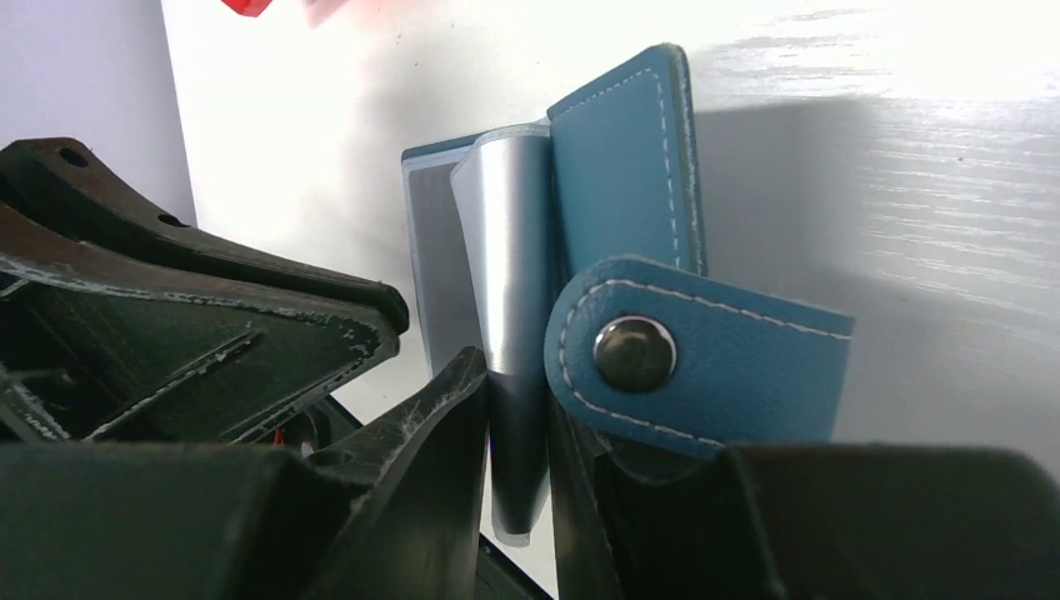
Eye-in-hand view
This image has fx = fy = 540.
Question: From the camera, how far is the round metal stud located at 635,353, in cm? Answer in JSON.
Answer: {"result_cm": 8.2}

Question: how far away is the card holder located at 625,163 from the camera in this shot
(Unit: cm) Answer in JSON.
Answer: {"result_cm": 10.2}

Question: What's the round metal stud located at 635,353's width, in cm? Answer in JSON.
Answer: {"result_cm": 1.2}

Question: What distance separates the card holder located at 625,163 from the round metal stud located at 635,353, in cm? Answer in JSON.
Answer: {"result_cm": 3.9}

